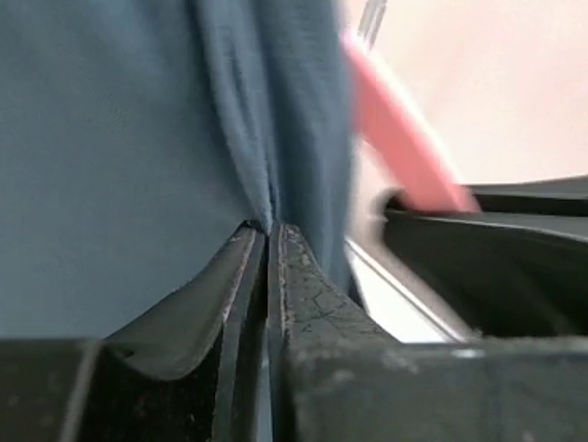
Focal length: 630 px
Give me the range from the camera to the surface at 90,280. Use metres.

0.177m, roughly.

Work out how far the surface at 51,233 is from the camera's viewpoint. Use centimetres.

The camera is 17.2cm from the surface at 51,233.

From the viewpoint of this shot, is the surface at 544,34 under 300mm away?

No.

